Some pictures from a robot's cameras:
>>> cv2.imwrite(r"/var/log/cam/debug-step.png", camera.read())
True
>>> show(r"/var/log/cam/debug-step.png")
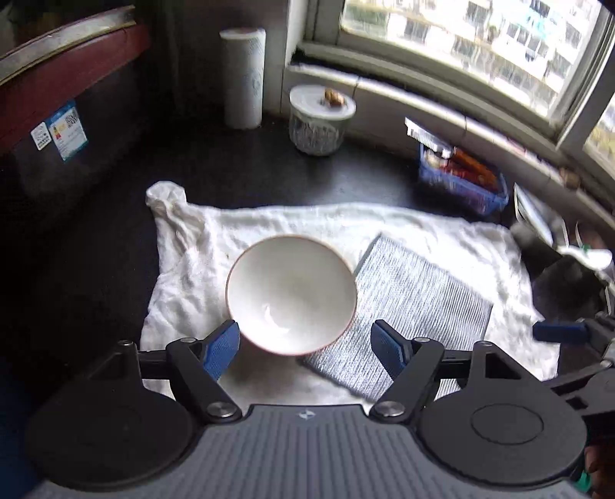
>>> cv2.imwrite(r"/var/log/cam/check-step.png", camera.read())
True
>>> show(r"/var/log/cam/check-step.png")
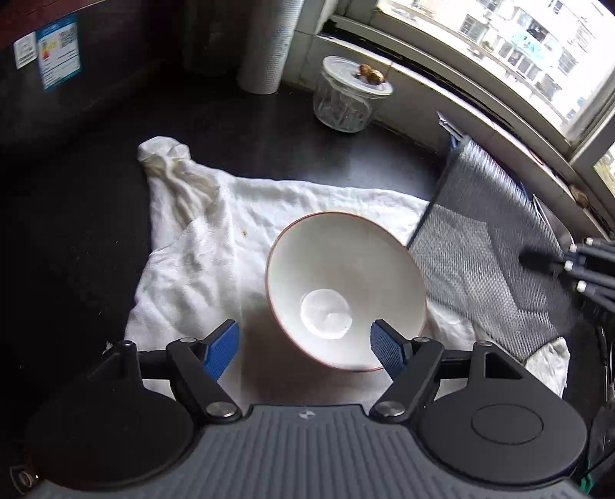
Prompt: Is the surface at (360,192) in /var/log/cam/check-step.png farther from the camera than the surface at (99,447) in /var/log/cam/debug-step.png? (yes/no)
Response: yes

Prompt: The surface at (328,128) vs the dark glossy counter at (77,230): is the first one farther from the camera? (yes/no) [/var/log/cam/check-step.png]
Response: yes

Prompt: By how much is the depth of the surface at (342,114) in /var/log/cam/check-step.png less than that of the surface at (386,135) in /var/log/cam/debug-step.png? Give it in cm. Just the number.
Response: 10.5

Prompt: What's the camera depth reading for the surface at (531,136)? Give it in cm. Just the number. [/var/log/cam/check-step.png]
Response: 37.6

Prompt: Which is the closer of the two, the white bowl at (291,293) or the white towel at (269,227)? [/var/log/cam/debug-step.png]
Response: white bowl

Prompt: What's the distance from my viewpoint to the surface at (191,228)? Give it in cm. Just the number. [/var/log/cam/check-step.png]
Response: 22.8

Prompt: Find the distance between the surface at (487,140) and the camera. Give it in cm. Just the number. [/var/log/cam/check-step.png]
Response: 38.3

